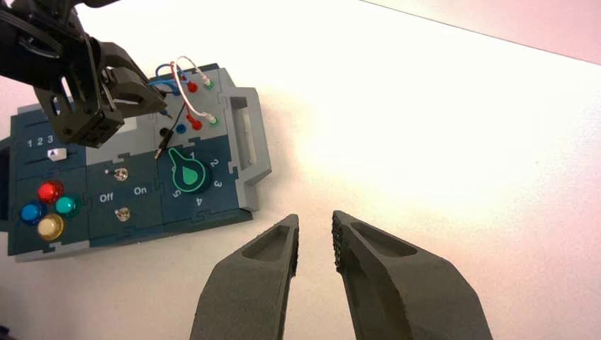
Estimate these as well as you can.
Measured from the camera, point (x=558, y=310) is 40.2 cm away.
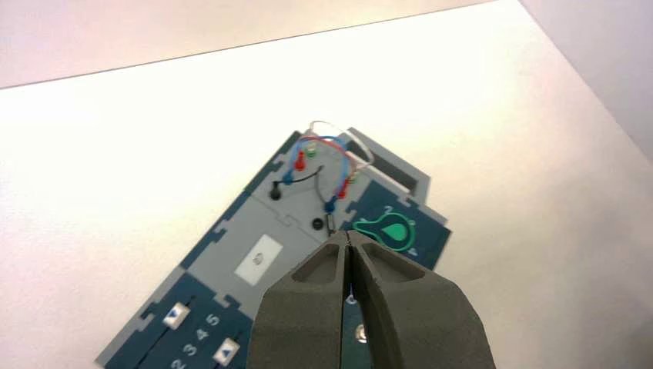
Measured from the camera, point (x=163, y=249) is 41.1 cm away.
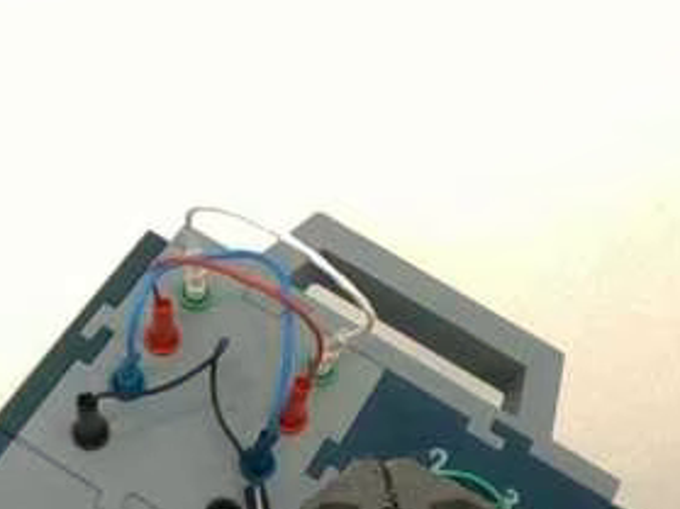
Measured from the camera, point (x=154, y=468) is 37.2 cm away.
